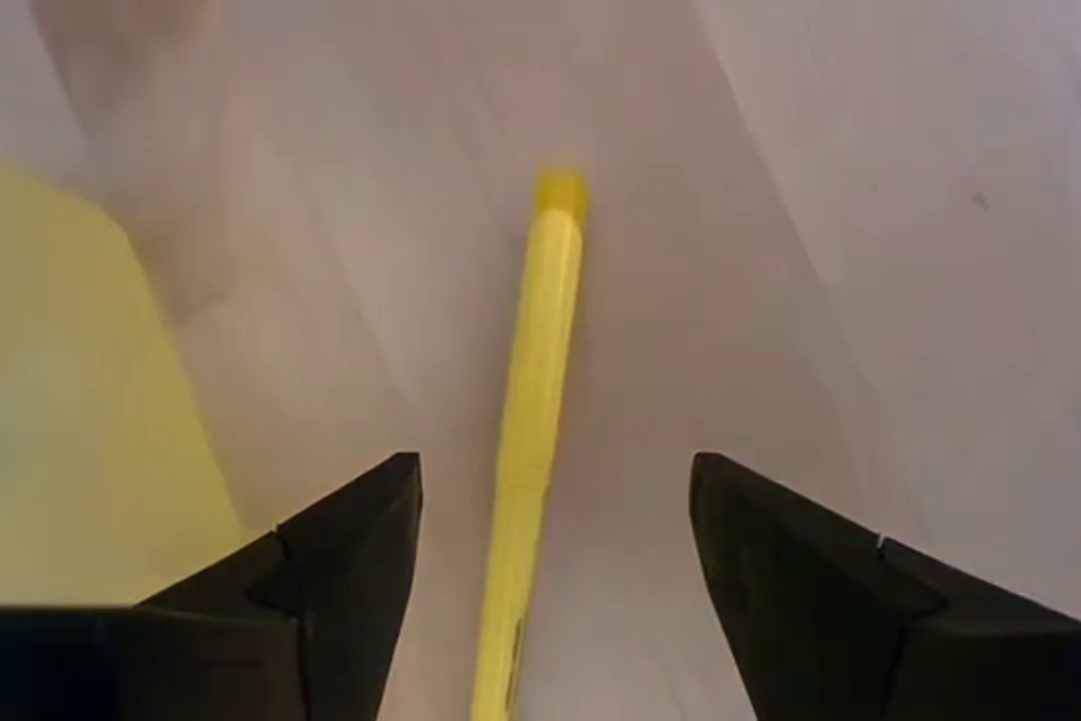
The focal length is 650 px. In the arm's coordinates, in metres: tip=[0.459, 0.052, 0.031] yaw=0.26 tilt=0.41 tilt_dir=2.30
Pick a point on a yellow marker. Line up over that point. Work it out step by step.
Yellow marker: at (531, 401)
Spot straight below the gripper: (578, 456)
Error right in the picture ≈ -0.009 m
Error up in the picture ≈ 0.013 m
Picture right, in the arm's axes = (cos(yaw), sin(yaw)) = (cos(0.26), sin(0.26)) = (0.966, 0.257)
Picture up, in the arm's axes = (-sin(yaw), cos(yaw)) = (-0.257, 0.966)
Move = error right × picture right + error up × picture up = -0.009 × (0.966, 0.257) + 0.013 × (-0.257, 0.966) = (-0.012, 0.010) m
Goal = tip + move = (0.459, 0.052) + (-0.012, 0.010) = (0.447, 0.062) m
Length of the move = √((-0.012)² + 0.010²) = 0.016 m
Lined up already (within 0.02 m)? 0.016 < 0.02, so yes
